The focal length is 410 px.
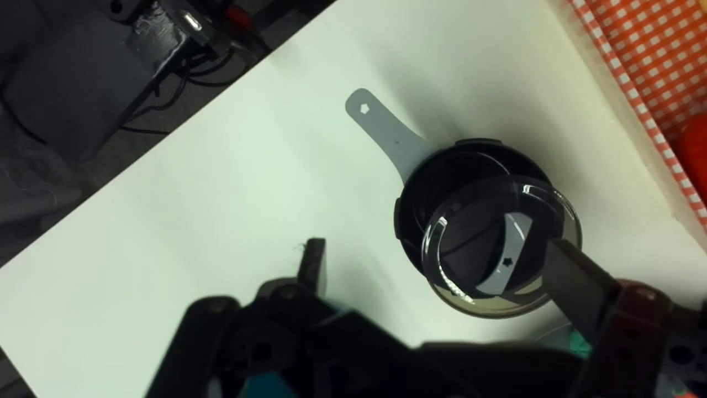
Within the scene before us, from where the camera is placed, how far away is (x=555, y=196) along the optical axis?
271mm

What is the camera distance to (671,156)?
0.809 ft

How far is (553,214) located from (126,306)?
452 mm

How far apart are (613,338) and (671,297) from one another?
1.181 feet

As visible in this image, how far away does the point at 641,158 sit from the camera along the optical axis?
34.5 cm

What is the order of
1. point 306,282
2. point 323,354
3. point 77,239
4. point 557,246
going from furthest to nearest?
1. point 77,239
2. point 557,246
3. point 306,282
4. point 323,354

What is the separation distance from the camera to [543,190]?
271 millimetres

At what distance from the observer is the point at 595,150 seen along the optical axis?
0.352 m

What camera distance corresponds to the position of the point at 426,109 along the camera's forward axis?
14.51 inches

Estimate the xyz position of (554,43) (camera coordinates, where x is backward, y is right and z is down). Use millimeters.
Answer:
(-341, 168, -132)

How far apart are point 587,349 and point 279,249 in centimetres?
29.3

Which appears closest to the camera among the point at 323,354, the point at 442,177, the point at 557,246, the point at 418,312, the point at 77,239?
the point at 323,354

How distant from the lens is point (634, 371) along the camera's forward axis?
78mm

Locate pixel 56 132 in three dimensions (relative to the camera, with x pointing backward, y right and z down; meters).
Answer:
(-0.390, -0.288, -0.066)

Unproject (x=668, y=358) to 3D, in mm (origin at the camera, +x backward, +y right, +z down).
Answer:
(-112, 87, 44)

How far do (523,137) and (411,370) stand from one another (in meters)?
0.326

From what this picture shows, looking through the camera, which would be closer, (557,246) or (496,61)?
(557,246)

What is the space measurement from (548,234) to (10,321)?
610 millimetres

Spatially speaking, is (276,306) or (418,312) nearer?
(276,306)

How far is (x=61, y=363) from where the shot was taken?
0.496 m

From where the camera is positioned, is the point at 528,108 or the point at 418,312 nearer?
the point at 528,108

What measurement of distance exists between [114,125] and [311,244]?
32.5 centimetres

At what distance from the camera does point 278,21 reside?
3.785 feet
